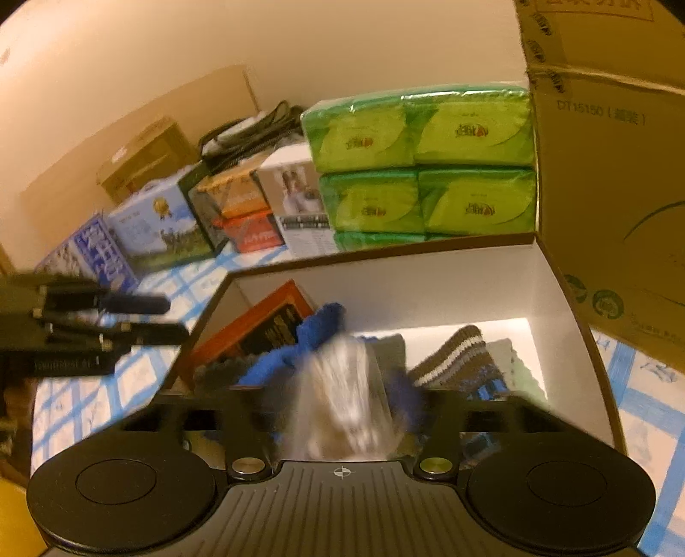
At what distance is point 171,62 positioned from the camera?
1101 mm

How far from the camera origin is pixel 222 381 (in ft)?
0.834

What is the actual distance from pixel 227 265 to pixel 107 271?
35.4 cm

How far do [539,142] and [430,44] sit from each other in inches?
28.69

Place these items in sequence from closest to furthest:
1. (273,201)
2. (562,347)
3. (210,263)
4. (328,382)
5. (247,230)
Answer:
(328,382), (562,347), (273,201), (247,230), (210,263)

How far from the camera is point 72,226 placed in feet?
3.514

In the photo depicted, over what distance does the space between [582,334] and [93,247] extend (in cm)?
90.5

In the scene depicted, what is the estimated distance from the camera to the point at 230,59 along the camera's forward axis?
1277 mm

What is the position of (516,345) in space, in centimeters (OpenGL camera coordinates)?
(18.9, -5.3, -30.7)

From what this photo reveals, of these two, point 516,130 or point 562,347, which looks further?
point 516,130

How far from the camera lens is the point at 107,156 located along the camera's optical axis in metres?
1.071

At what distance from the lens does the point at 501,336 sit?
322mm

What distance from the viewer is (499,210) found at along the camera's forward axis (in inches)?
11.89

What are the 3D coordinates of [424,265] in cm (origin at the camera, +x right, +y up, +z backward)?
(8.1, 3.0, -30.8)

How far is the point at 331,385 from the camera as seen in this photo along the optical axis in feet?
0.439

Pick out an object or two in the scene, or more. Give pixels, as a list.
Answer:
- whitish fuzzy sock (343, 399)

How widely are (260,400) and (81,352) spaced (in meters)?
0.121

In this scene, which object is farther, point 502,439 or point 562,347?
point 562,347
